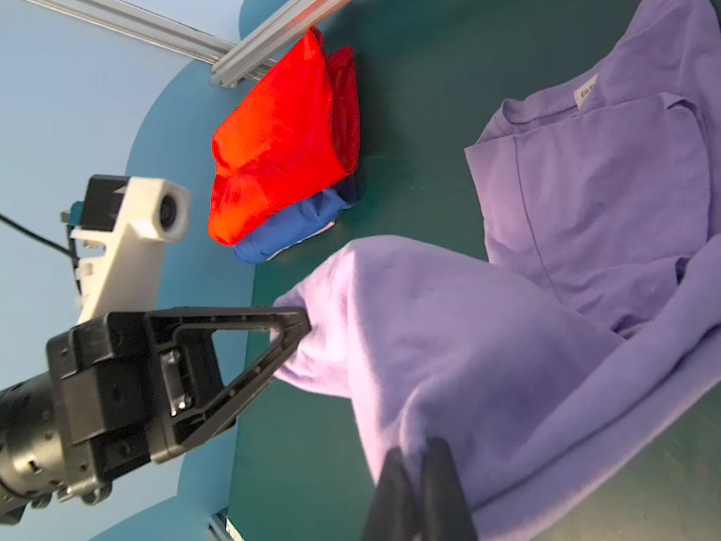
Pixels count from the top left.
Depth of the red t-shirt from the viewer, in meters? Reply in plain English. Don't guess: give 'missing' if it isn't shown.
Somewhere near 0.554 meters.
From pixel (x=579, y=110), how far is the shirt at pixel (x=596, y=227), in meters? Reply in plain English. Don't guess: give 'missing' if it isn't shown.
It's about 0.082 meters.
